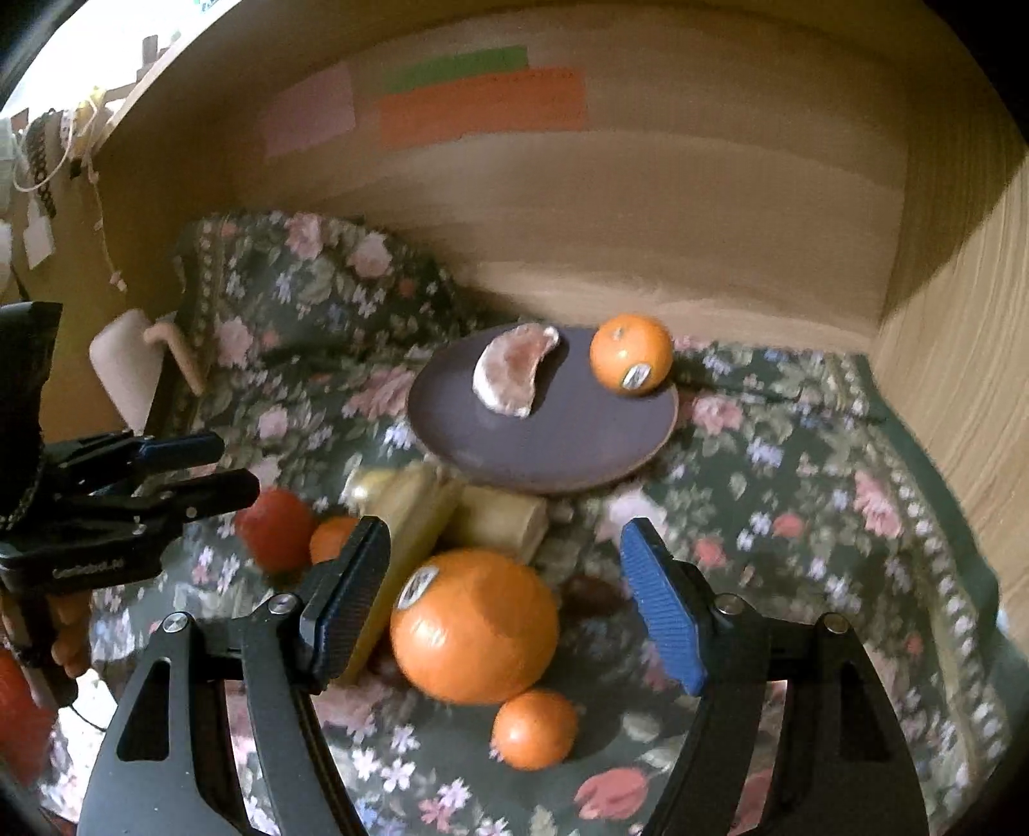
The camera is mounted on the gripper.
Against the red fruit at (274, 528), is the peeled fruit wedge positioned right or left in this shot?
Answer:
Right
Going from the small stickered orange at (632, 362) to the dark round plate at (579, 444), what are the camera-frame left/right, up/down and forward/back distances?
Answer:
Left: 3.7 centimeters, down: 5.5 centimeters and back: 0.1 centimeters
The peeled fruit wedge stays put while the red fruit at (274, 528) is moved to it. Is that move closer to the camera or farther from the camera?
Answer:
Farther
